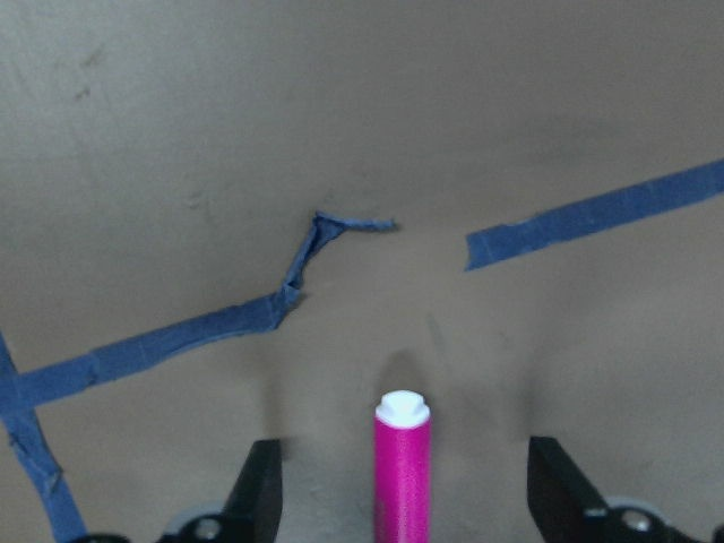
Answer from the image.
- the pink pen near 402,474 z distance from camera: 0.14m
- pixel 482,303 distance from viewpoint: 0.15m
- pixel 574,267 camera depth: 0.15m
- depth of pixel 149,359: 0.15m
